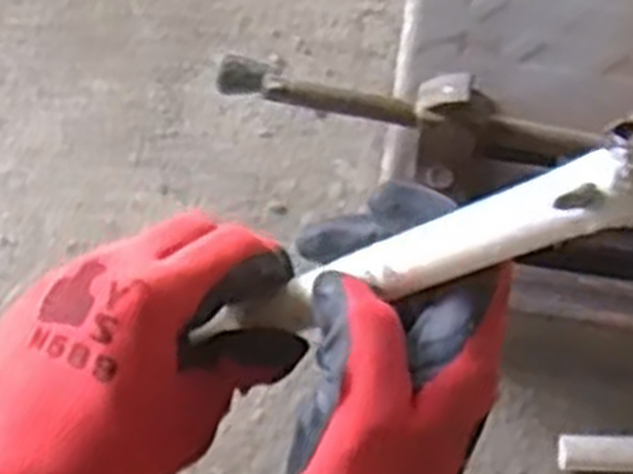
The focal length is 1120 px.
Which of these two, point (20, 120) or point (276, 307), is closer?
point (276, 307)

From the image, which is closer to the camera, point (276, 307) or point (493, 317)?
point (493, 317)

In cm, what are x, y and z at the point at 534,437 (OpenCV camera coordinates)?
(13.4, 12.4, 68.3)

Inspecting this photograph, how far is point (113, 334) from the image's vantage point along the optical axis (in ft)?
1.263

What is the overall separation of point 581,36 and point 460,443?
1.281 feet

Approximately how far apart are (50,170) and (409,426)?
46.4cm

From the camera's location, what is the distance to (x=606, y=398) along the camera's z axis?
0.680 metres

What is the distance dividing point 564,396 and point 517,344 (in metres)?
0.044

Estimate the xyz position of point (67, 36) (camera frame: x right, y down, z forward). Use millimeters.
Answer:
(-174, -140, 800)

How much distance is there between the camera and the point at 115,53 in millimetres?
790

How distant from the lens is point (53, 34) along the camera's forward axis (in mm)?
801

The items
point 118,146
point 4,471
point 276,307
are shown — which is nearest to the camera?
point 4,471

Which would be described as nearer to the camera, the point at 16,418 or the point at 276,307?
the point at 16,418

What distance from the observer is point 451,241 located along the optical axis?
1.236 ft

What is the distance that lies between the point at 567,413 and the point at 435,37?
9.74 inches

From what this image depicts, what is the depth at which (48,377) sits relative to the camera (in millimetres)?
383

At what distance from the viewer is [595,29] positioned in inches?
27.40

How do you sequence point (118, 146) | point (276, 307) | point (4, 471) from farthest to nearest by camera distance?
point (118, 146), point (276, 307), point (4, 471)

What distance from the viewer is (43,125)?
0.776 meters

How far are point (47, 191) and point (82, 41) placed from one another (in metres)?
0.113

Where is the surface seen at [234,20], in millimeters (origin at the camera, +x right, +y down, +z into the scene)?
(-57, -152, 799)

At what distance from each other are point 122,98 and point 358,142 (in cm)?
16.5

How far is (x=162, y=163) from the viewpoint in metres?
0.764
